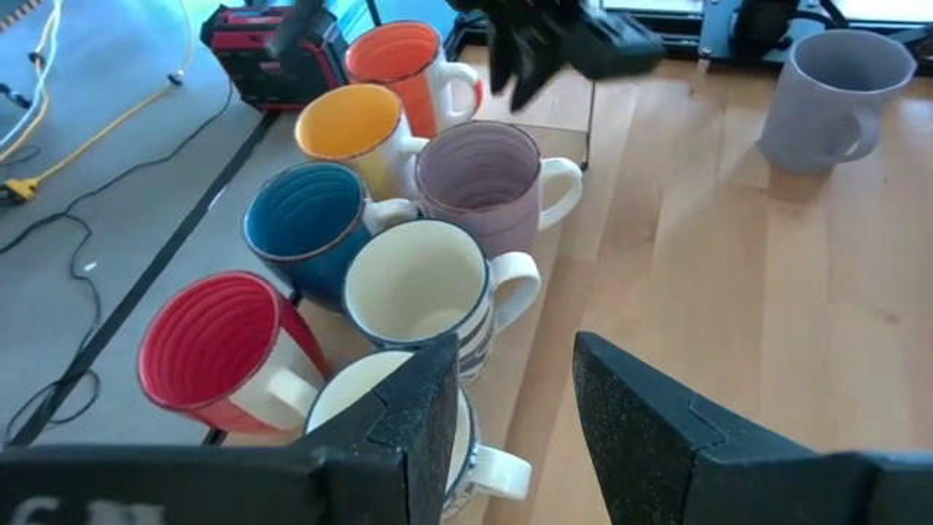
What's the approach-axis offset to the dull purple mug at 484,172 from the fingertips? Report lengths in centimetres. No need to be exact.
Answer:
25 cm
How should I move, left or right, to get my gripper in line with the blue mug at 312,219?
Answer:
left
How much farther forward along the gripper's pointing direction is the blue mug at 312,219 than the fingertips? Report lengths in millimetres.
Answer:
253 mm
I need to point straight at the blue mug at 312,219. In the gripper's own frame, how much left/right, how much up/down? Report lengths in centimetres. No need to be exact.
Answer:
13 cm to the left; 3 cm down
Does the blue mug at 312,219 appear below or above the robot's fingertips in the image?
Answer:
above
